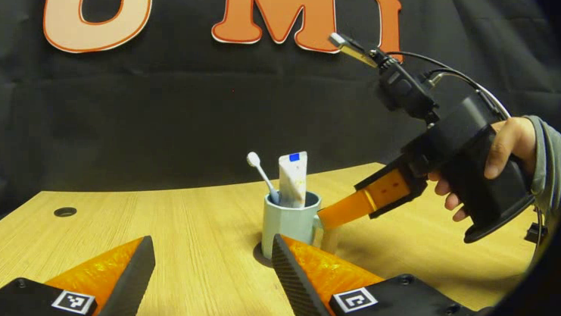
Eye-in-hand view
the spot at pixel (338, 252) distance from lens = 38 centimetres
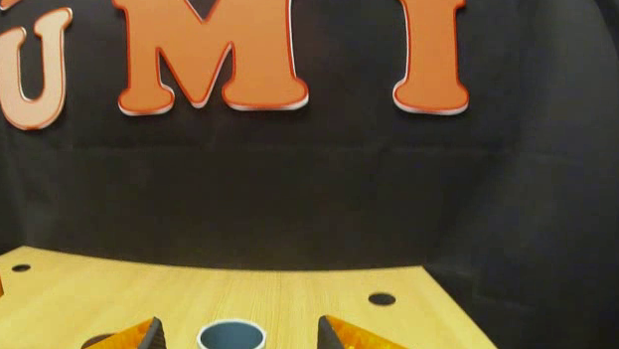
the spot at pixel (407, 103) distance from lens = 54 centimetres
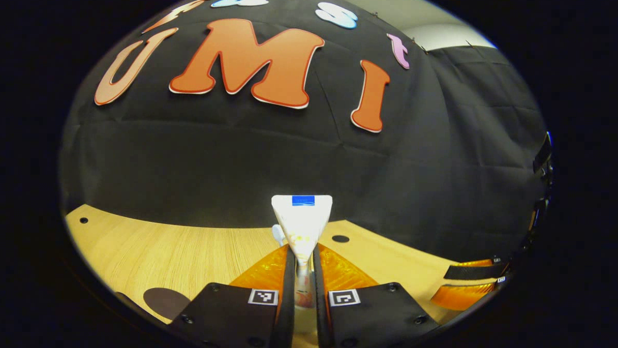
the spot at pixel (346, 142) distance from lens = 53 centimetres
